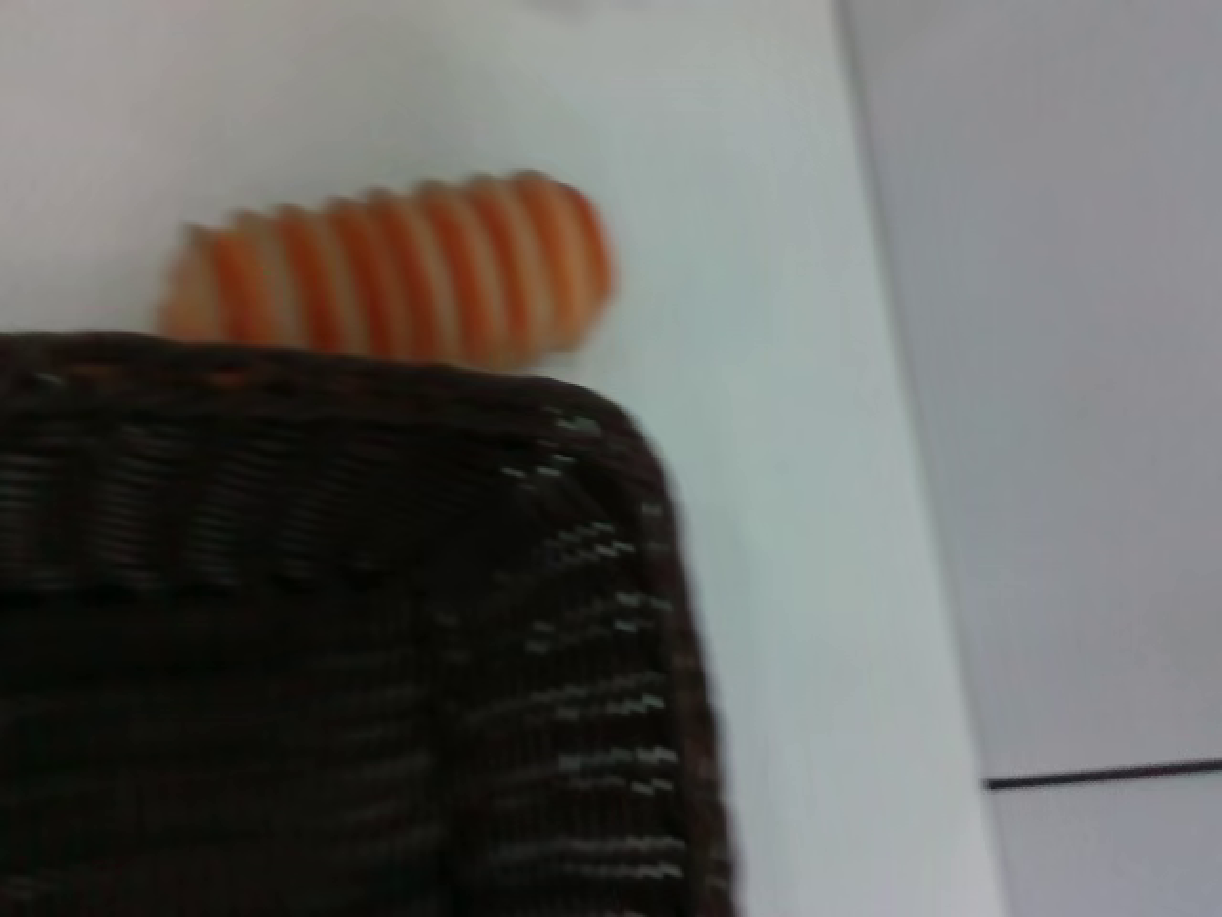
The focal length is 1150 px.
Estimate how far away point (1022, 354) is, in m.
0.45
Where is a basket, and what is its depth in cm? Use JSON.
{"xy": [327, 633], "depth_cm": 33.3}
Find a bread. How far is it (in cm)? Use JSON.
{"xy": [392, 268], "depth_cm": 34.7}
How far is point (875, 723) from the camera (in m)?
0.44
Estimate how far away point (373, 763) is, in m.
0.33
